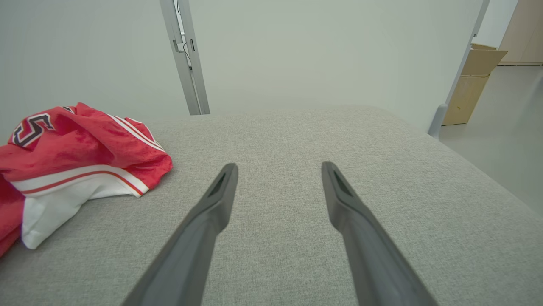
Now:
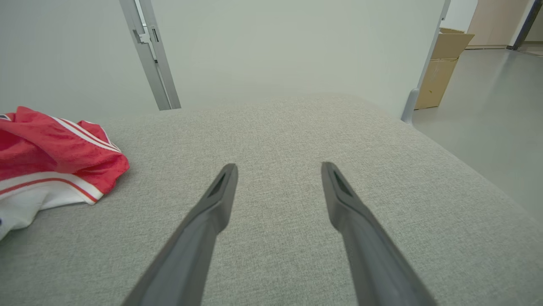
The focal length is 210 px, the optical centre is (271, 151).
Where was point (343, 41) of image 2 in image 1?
[371, 55]
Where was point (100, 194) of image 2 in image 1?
[146, 188]
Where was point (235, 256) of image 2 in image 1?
[270, 255]
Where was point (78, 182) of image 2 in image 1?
[126, 176]
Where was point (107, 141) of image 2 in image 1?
[153, 140]
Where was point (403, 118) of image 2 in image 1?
[430, 133]
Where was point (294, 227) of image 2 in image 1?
[326, 233]
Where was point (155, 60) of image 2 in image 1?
[190, 67]
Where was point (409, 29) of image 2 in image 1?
[439, 45]
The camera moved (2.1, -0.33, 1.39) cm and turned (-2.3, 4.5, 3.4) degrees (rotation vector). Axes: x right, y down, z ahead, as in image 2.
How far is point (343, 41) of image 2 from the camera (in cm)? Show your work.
Match in image 1: (371, 55)
Lens distortion: small
Corrected for the turn = (371, 55) rotated by (2.3, -4.5, -3.4) degrees = (347, 43)
Parallax in x = 347 − 343 = 4 px, too small to triangulate
Depth by eye ≈ 73.9 cm
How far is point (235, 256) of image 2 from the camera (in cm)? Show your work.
Match in image 1: (270, 255)
Lens distortion: small
Corrected for the turn = (270, 255) rotated by (2.3, -4.5, -3.4) degrees = (259, 245)
Parallax in x = 259 − 235 = 24 px
Pixels from centre = 259 − 271 = -12 px
Depth = (focal length × move right − pixels from centre × move ahead) / parallax = (210 × 2.1 − (-12) × 1.39) / 24 = (441 − (-16.68)) / 24 = 457.68 / 24 = 19.1 cm
